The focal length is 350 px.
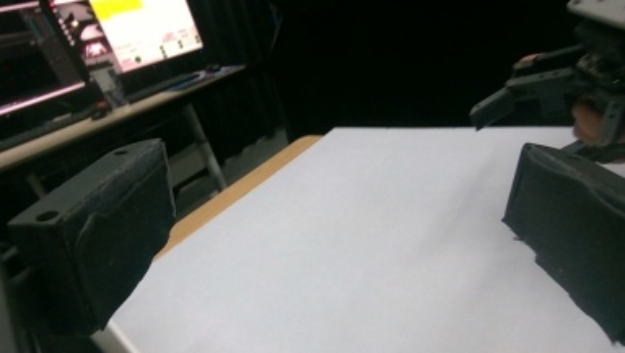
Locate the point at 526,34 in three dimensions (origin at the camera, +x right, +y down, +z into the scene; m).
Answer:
(0.640, -0.424, 1.037)

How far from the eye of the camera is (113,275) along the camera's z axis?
0.070 m

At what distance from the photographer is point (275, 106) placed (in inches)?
111.53

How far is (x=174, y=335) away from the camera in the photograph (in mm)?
352

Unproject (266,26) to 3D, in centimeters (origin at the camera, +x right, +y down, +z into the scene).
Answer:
(-34.9, -113.1, 264.0)

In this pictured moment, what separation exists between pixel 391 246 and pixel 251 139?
2.413m

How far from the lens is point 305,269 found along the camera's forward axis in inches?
15.36

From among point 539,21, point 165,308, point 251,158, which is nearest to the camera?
point 165,308

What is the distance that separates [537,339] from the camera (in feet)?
0.838

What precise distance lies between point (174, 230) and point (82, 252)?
0.559 meters

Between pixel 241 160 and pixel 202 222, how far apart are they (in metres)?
2.017

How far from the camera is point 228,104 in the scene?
252.0 centimetres

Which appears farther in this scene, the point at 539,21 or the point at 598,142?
the point at 539,21

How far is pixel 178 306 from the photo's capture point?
0.390 metres

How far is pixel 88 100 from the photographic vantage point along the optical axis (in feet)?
5.026

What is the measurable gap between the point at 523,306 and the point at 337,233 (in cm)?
20.7

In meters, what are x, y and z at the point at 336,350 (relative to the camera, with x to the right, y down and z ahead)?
(0.019, 0.143, 0.292)

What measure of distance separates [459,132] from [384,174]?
16.5cm

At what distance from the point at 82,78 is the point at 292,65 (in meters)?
0.898

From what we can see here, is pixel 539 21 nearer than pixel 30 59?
Yes

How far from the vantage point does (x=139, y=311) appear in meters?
0.400

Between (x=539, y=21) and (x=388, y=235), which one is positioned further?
(x=539, y=21)

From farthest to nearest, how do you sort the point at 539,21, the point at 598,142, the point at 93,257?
the point at 539,21 → the point at 598,142 → the point at 93,257
